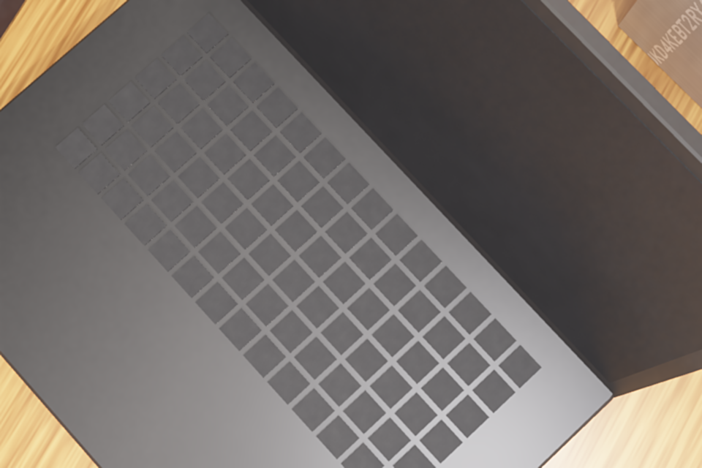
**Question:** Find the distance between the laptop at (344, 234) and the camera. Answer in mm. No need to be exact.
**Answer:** 558 mm.

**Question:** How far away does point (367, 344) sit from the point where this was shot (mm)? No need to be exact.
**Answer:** 550 mm.

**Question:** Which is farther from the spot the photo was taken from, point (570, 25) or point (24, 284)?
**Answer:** Point (24, 284).

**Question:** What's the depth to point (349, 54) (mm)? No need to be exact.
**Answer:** 514 mm.

